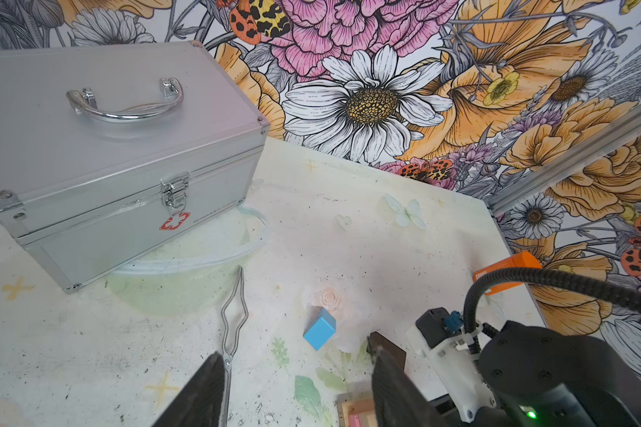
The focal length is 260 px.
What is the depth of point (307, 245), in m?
0.451
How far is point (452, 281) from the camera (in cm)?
54.9
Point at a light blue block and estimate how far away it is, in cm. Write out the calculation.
Location: (321, 331)
Edge pixels: (310, 344), (331, 316)
Span in pixels = √((331 − 310)² + (344 − 316)²) = 35 px
Physical span ≈ 4.7 cm
Distance = focal length × physical span ÷ span in pixels = 260 × 4.7 ÷ 35 = 34.9 cm
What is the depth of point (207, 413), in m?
0.078
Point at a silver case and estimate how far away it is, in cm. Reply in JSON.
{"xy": [73, 176], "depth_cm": 19.9}
